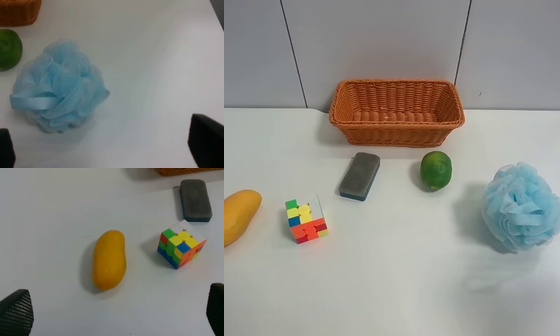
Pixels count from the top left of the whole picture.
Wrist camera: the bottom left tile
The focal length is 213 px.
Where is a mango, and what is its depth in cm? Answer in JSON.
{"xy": [109, 259], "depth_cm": 30.9}
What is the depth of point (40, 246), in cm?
38.0
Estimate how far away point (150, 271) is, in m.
0.346
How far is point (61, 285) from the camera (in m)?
0.338
